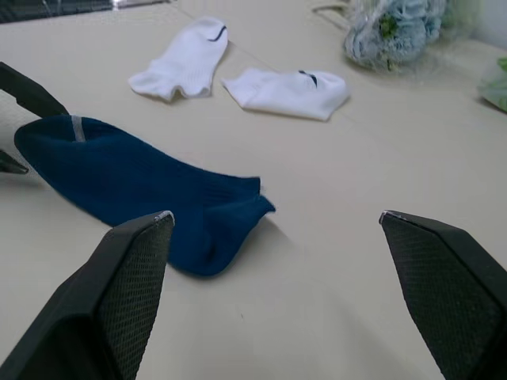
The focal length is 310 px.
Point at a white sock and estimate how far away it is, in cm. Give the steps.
Position in the image: (305, 94)
Endpoints: (222, 80), (345, 99)
Span in pixels = √((345 - 222)² + (99 - 80)²) = 124 px
Physical span ≈ 14.9 cm
Depth = focal length · physical span / span in pixels = 310 · 14.9 / 124 = 37.2 cm
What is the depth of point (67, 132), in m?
0.257
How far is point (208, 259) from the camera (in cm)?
20.0
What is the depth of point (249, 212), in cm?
21.4
